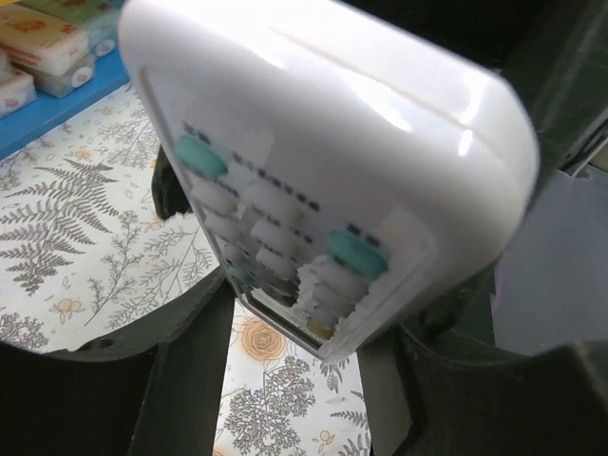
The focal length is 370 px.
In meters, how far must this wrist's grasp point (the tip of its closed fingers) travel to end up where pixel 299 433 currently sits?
0.194

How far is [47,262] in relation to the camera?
314 millimetres

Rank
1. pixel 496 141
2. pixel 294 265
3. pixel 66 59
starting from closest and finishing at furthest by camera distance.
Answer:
pixel 496 141 → pixel 294 265 → pixel 66 59

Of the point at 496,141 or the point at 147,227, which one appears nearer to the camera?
the point at 496,141

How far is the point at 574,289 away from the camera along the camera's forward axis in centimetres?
47.4

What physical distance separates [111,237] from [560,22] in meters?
0.356

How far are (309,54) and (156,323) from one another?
70 mm

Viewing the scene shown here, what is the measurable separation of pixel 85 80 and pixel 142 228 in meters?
0.221

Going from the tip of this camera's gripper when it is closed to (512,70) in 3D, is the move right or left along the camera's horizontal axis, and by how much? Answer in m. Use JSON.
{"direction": "right", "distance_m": 0.052}

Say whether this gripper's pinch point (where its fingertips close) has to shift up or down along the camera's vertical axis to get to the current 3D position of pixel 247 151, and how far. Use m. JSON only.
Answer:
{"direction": "up", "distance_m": 0.030}

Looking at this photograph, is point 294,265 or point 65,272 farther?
point 65,272

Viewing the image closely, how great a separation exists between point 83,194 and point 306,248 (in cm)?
36.7

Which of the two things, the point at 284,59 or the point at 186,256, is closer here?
the point at 284,59

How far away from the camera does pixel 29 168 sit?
36.8cm

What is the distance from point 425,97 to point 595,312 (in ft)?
1.835

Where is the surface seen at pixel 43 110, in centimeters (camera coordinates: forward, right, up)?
(40.3, -27.7, 13.2)

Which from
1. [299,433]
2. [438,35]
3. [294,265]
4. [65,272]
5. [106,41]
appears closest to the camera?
[294,265]

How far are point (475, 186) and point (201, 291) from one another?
0.303 feet

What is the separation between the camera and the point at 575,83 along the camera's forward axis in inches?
2.63

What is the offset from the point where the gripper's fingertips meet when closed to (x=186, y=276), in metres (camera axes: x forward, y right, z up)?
(0.192, -0.099, -0.024)

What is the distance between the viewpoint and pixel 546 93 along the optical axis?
6.8 cm

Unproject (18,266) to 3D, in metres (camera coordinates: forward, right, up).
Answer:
(0.306, -0.231, -0.029)

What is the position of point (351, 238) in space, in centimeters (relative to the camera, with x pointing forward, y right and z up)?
(5.9, 0.9, -0.1)

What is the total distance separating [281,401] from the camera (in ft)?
0.974

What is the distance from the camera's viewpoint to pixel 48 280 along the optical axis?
30.6cm

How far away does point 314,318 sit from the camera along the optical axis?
0.302 feet

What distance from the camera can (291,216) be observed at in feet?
0.208
